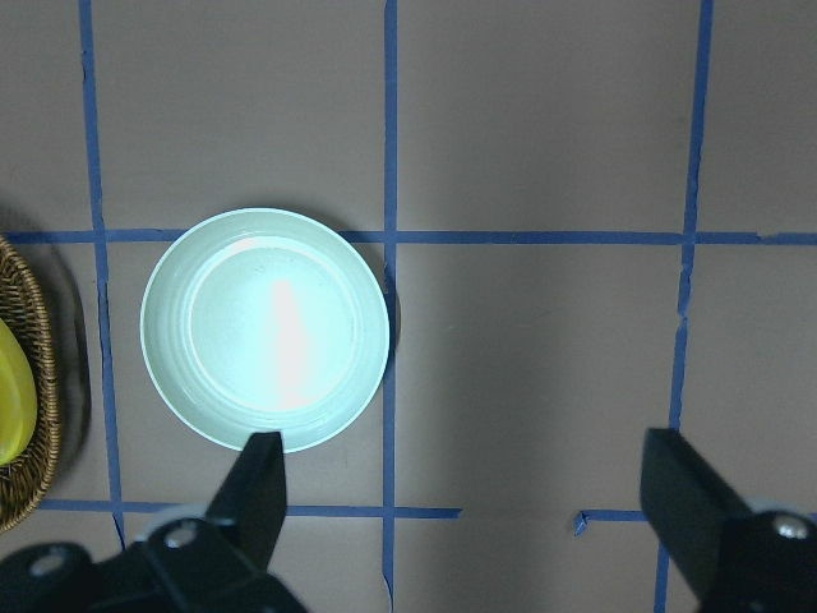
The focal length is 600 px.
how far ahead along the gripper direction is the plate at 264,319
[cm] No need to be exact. 32 centimeters more.
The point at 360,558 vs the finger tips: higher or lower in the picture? The point at 360,558 is lower in the picture.
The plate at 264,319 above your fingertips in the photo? Yes.
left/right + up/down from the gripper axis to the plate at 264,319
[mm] Shift 145 millimeters to the left and 42 millimeters down.
